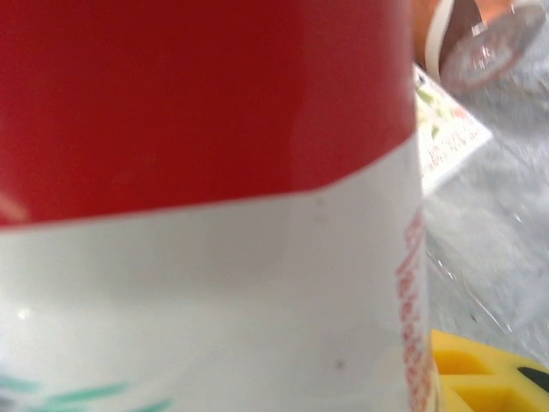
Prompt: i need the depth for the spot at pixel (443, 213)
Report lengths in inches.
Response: The depth is 7.8 in.

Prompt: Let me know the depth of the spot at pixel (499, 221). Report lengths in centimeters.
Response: Its depth is about 19.4 cm.

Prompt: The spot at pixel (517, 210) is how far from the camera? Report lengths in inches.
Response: The depth is 7.6 in.

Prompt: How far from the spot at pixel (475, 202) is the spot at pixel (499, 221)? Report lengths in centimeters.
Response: Approximately 1.7 cm.

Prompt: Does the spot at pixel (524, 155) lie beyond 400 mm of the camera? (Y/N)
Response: N

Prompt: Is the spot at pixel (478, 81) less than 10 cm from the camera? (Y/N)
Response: N

